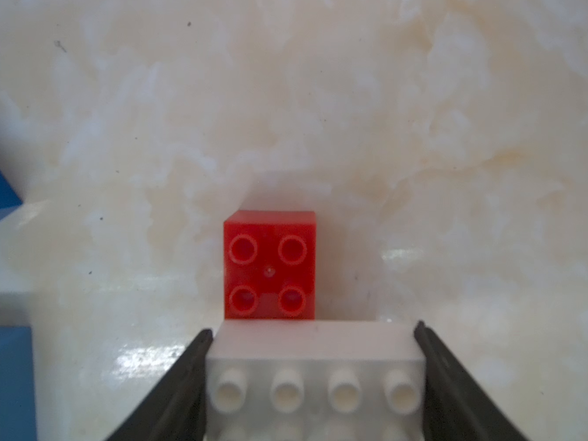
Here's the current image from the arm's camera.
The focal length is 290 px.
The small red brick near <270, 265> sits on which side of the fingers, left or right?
Left.
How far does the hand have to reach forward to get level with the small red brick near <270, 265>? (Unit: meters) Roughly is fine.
Roughly 0.01 meters.
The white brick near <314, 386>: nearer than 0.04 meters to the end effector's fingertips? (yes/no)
Yes.
